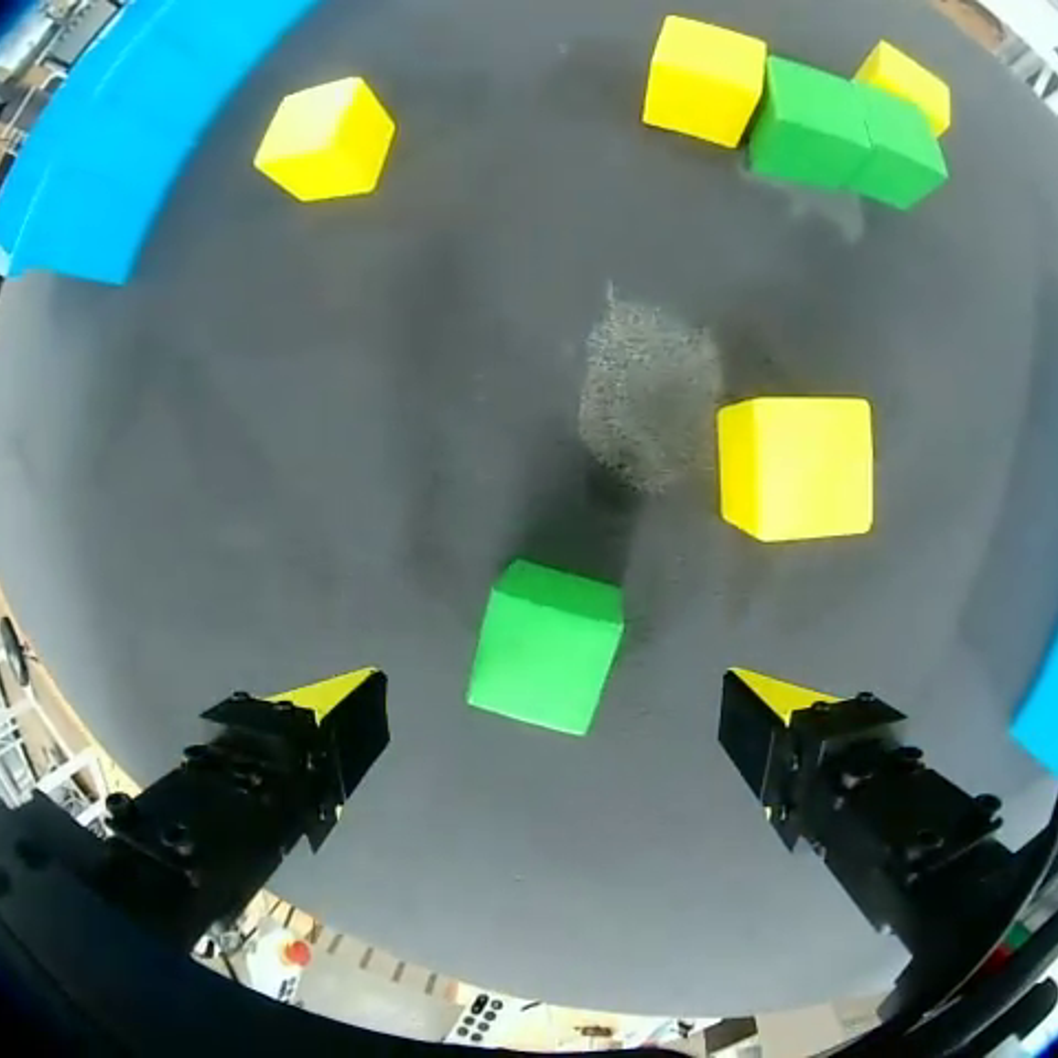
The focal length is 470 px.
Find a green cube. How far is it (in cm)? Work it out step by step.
Location: (545, 644)
Endpoints: (479, 628), (610, 665)
Apparent size = sqrt((610 - 479)^2 + (665 - 628)^2) = 136 px
Actual size ≈ 2.8 cm
Depth = focal length * actual size / apparent size = 470 * 2.8 / 136 = 9.7 cm
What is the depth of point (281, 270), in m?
0.111
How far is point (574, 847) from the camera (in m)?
0.134
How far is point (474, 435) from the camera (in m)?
0.116
